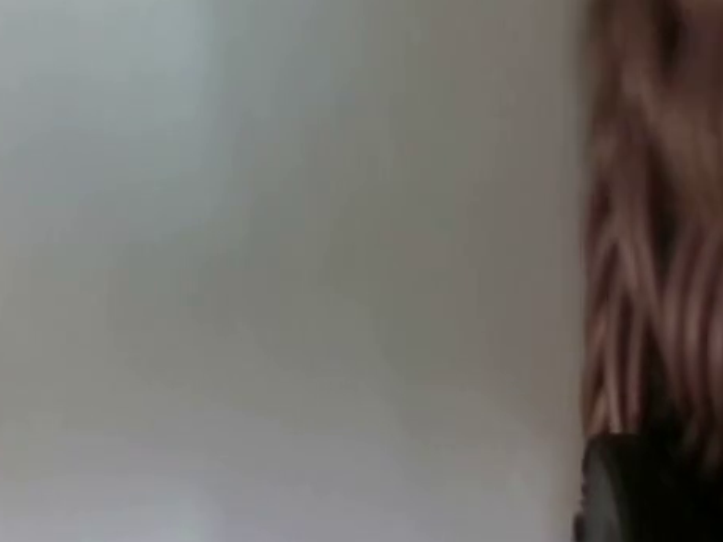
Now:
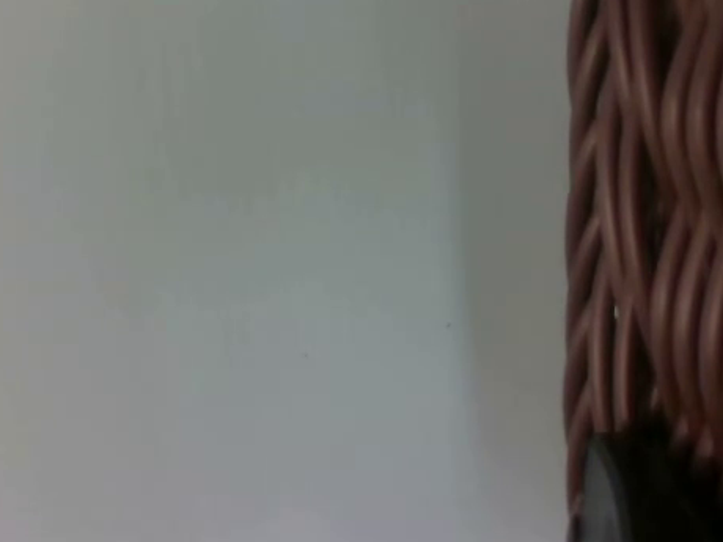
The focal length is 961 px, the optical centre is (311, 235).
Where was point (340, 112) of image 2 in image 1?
out of view
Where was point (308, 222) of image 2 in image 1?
out of view
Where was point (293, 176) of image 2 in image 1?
out of view
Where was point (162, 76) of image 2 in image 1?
out of view
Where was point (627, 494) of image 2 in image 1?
on the gripper
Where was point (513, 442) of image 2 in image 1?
out of view
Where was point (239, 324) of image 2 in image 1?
out of view
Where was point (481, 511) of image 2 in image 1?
out of view
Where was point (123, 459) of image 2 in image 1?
out of view
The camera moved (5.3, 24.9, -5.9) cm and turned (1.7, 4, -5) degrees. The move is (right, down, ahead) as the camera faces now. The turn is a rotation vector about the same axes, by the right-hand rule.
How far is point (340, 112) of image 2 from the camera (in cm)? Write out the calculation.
Same point in image 1: out of view, so can't triangulate
Depth by eye ≈ 24.2 cm
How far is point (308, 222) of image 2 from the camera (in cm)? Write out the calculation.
Same point in image 1: out of view, so can't triangulate
Depth by eye ≈ 24.2 cm
